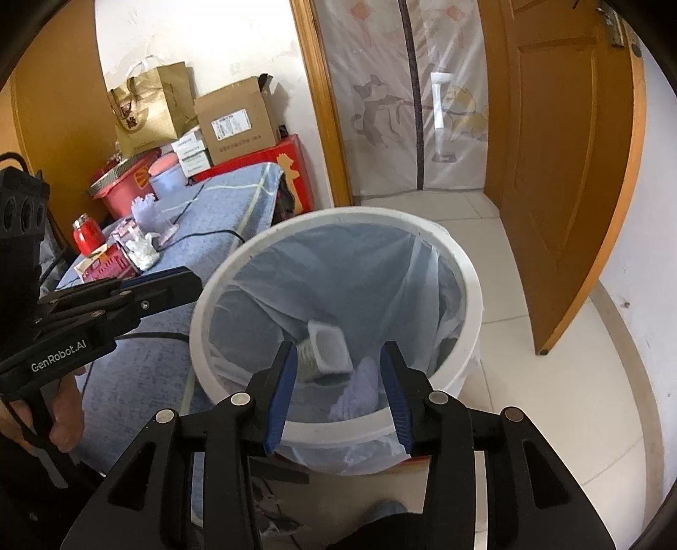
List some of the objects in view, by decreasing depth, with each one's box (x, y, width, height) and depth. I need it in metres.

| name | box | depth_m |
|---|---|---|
| red box | [193, 135, 120, 80] | 0.798 |
| white plastic container | [150, 163, 38, 37] | 0.794 |
| white small box | [179, 151, 33, 26] | 0.777 |
| brown cardboard box | [195, 74, 85, 92] | 0.689 |
| white trash can | [190, 207, 293, 268] | 0.297 |
| white plastic container | [190, 207, 293, 268] | 0.122 |

